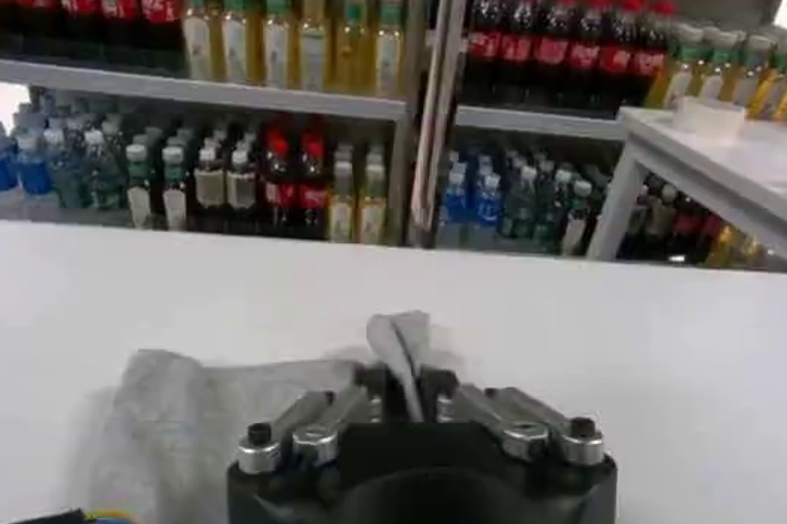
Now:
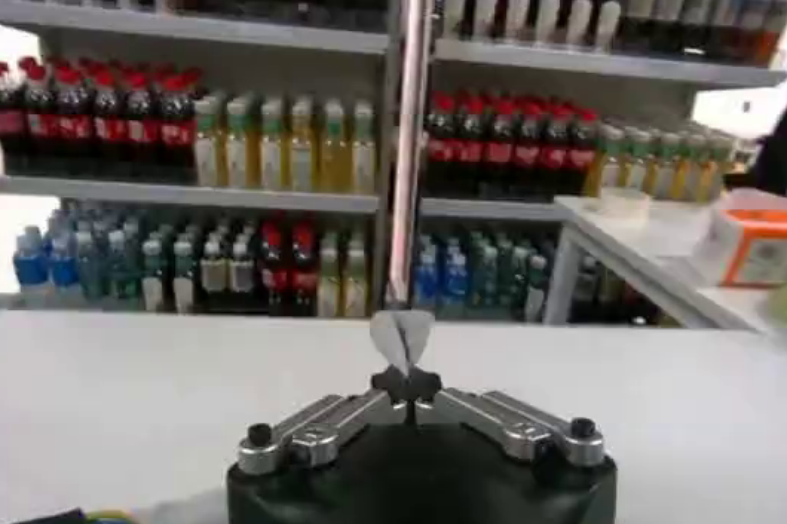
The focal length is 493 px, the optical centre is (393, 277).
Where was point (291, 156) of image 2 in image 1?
[301, 45]
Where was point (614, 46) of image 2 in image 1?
out of view
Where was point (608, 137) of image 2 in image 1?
[682, 38]
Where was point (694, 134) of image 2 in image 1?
[786, 39]
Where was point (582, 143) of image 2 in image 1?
[653, 43]
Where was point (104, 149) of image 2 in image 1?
[71, 23]
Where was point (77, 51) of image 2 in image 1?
out of view
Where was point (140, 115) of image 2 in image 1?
out of view
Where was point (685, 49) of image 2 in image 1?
out of view
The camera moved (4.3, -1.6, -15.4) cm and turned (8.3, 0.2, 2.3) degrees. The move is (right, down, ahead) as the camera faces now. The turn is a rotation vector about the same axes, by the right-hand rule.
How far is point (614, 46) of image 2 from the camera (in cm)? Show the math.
Same point in image 1: out of view, so can't triangulate
Depth ≈ 116.5 cm
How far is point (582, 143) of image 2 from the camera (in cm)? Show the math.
Same point in image 1: (653, 43)
Lens distortion: small
Without the rotation = (653, 43) rotated by (-8.3, -0.2, -2.3) degrees = (629, 116)
Disparity in x = 629 - 582 = 47 px
Pixels from centre = 629 - 393 = 236 px
Depth = (focal length · move right - pixels from centre · move ahead) / disparity = (493 · 4.3 - 236 · (-15.4)) / 47 = (2119.9 - (-3634.4)) / 47 = 5754.3 / 47 = 122.4 cm
